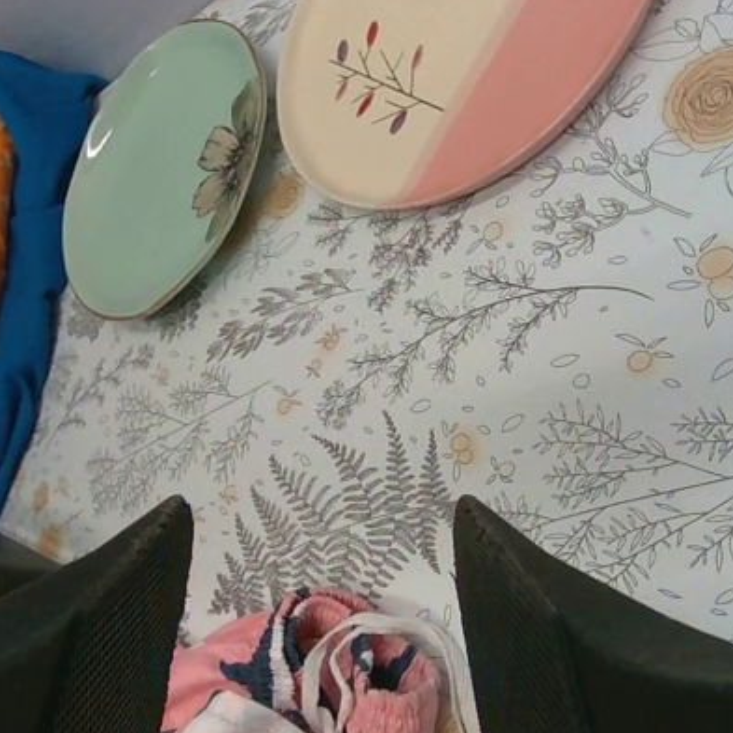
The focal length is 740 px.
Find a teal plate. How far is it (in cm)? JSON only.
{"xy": [166, 163], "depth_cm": 47.8}
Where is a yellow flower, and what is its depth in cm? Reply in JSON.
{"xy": [726, 92], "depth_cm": 26.5}
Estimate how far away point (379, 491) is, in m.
0.331
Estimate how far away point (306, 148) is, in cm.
39.1
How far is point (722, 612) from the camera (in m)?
0.235
